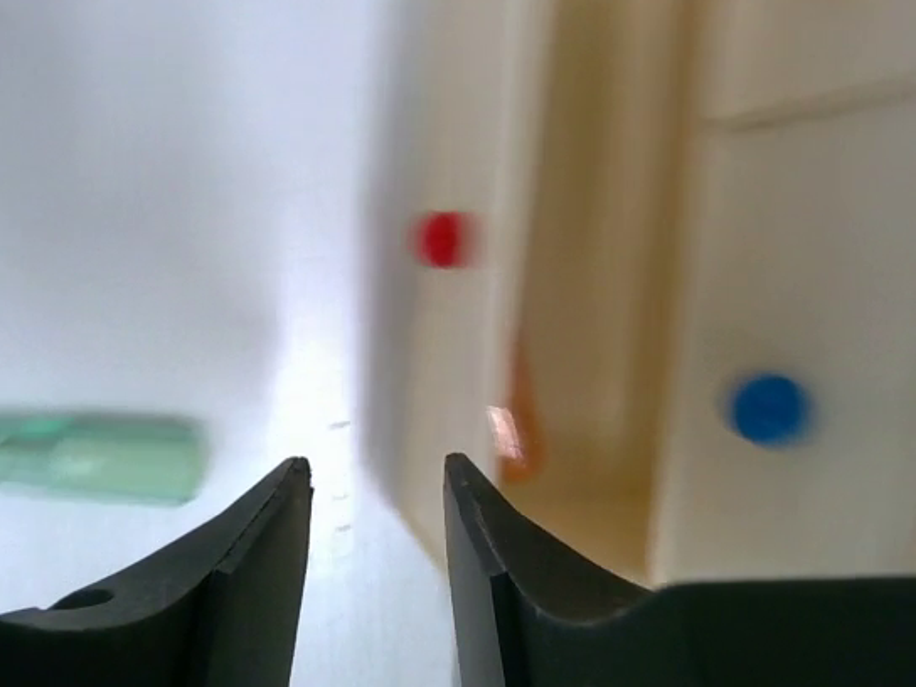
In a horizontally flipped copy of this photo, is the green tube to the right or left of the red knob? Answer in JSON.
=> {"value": "right"}
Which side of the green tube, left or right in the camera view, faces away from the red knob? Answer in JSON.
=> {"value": "left"}
